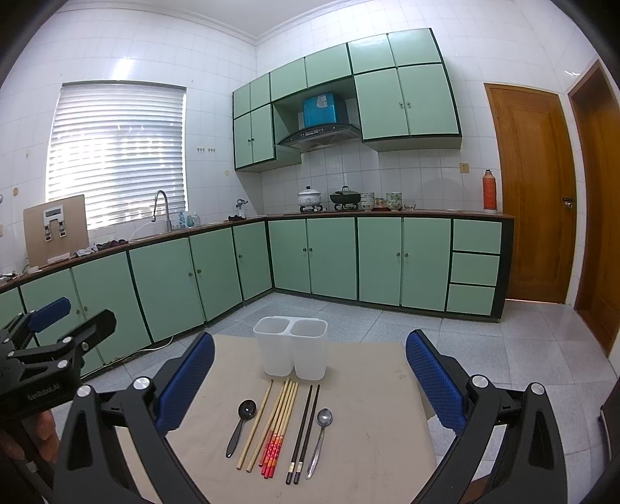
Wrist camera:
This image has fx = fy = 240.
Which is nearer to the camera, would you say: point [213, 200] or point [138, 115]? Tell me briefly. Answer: Pretty sure it's point [138, 115].
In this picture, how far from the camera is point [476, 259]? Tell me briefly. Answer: The depth is 4.4 ft.
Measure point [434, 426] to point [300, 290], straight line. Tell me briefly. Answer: About 5.8 ft.
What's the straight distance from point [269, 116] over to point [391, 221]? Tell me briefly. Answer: 5.4 ft or so.
